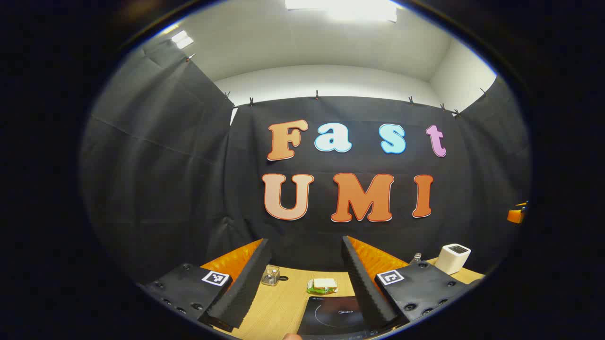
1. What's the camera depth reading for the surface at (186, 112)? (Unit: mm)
Around 581 millimetres.
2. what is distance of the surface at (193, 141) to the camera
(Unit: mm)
Around 663 millimetres.
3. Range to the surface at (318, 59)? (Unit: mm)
Around 2115 millimetres.
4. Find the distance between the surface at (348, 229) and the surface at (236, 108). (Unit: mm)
Around 1316 millimetres.
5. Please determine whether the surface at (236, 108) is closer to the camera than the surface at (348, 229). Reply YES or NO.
NO.
